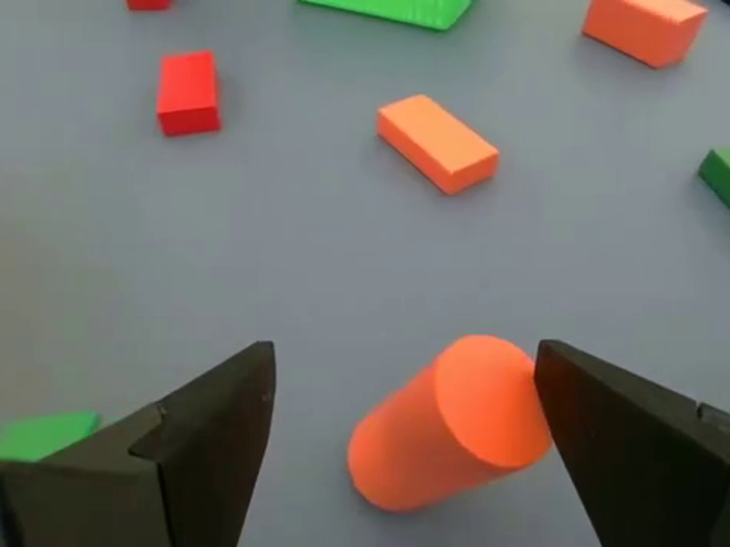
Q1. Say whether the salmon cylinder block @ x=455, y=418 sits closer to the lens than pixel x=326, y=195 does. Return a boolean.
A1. true

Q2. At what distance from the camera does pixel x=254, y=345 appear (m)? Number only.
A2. 0.101

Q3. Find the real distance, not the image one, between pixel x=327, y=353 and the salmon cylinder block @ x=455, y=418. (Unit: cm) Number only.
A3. 8.3

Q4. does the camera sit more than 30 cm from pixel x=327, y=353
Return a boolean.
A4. false

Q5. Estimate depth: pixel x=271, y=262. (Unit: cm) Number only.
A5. 20.3

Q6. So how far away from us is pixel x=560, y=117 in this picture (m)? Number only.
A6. 0.266

